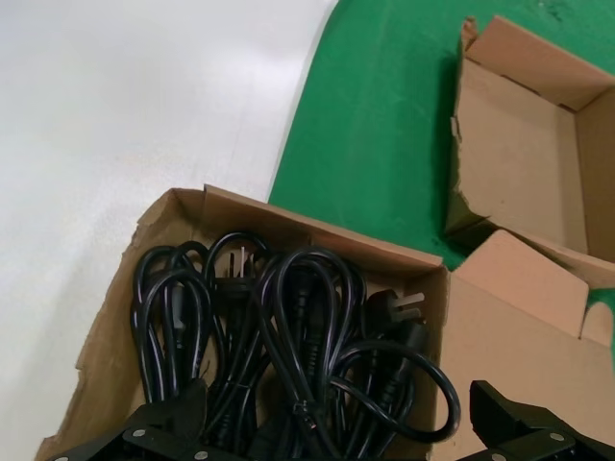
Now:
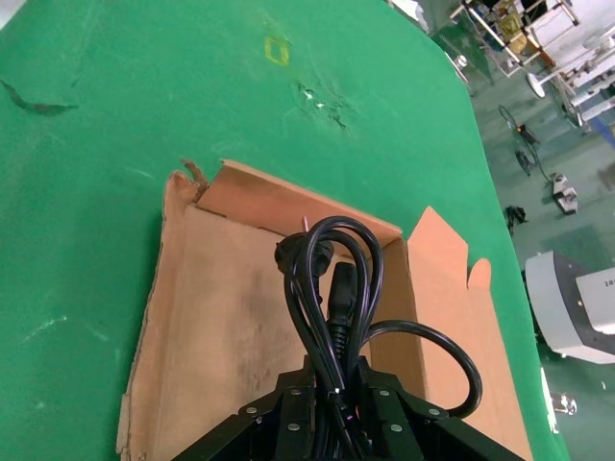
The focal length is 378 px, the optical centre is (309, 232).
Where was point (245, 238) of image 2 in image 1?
[492, 80]
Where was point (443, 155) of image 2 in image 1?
out of view
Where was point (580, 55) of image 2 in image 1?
out of view
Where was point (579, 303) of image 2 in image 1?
out of view
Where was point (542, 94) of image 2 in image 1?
out of view
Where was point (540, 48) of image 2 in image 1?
out of view
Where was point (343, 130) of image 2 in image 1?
[560, 23]
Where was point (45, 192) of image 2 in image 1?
[390, 38]
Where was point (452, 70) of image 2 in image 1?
out of view
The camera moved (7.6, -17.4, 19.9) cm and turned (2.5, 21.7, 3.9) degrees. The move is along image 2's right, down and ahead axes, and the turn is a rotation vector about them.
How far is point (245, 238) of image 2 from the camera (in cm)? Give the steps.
In image 1: (492, 80)
Lens distortion: small
Without the rotation = (492, 80) rotated by (-2.5, -21.7, -3.9) degrees = (326, 106)
Parallax in y = 106 - 238 = -132 px
Pixels from centre = 106 - 232 = -126 px
Depth = (focal length * move down - pixels from centre * move ahead) / parallax = (378 * (-17.4) - (-126) * 19.9) / (-132) = (-6577.2 - (-2507.4)) / (-132) = -4069.8 / (-132) = 30.8 cm
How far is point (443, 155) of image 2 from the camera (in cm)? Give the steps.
In image 1: out of view, so can't triangulate
Depth: about 57.9 cm
